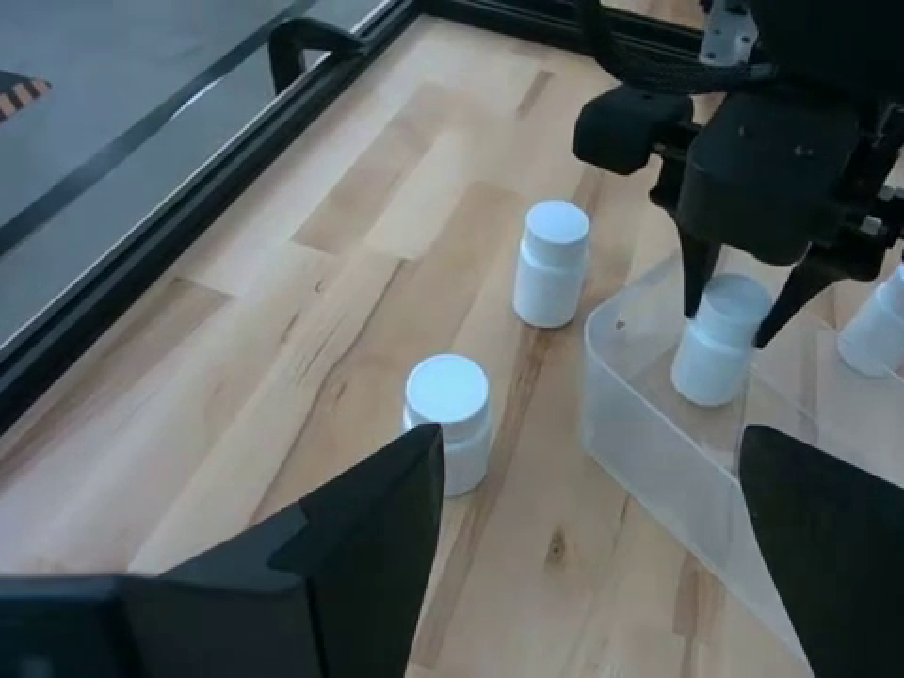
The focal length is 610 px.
- required lateral move for the white pill bottle at (718,343): right
